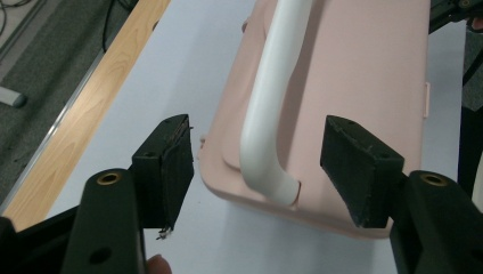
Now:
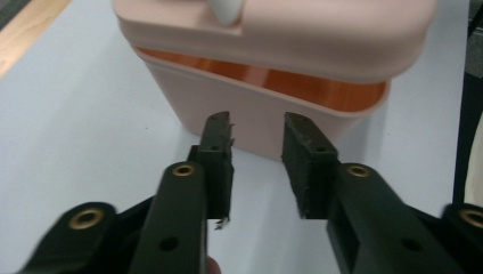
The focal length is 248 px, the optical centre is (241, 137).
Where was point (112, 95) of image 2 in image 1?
hidden
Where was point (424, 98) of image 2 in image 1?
[426, 160]
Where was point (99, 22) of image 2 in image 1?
[146, 105]
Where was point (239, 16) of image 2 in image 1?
[296, 199]
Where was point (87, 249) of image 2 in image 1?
on the gripper
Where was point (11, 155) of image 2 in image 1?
hidden
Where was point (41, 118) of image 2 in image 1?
hidden
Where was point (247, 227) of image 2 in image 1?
out of view
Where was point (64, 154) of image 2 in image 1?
hidden
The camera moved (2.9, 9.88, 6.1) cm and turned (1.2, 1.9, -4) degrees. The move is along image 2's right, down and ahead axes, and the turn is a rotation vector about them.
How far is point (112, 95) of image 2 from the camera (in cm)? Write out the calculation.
In image 1: hidden, so can't triangulate
Depth by eye ~ 28.2 cm
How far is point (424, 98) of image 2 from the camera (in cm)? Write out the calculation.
In image 1: (426, 160)
Lens distortion: small
With the camera's turn undone = (426, 160) rotated by (-1.2, -1.9, 4) degrees = (412, 177)
Disparity in y = 177 - 98 = 79 px
Pixels from centre = 177 - 137 = 40 px
Depth = (focal length * move down - pixels from centre * move ahead) / disparity = (248 * 9.88 - 40 * 6.1) / 79 = (2450.24 - 244) / 79 = 2206.24 / 79 = 27.9 cm
